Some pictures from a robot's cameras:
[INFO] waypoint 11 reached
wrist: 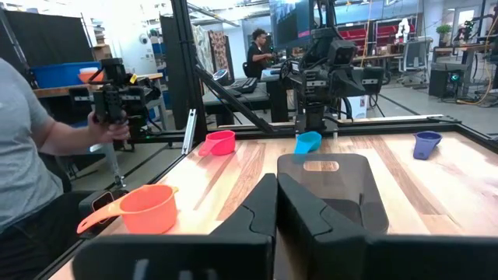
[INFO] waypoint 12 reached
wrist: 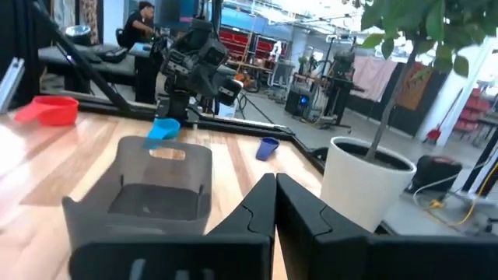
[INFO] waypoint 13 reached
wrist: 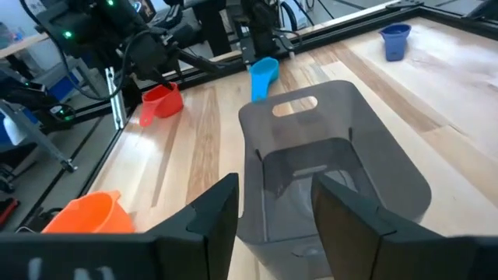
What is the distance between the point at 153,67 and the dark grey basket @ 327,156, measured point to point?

0.34 metres

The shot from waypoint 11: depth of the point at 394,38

4.61 metres

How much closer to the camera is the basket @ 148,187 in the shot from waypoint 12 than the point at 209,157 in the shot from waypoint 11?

0.26 metres

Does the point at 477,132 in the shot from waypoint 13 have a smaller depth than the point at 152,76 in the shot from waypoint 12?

yes

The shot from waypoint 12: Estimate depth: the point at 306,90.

5.12 metres

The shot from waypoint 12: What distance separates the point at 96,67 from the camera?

0.97 metres

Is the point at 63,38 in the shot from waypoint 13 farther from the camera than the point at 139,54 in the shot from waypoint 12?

no

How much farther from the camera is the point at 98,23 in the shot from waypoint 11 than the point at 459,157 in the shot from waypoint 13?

3.23 metres

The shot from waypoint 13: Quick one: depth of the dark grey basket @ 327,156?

0.32 metres

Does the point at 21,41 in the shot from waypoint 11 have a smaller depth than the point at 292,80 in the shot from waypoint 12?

yes

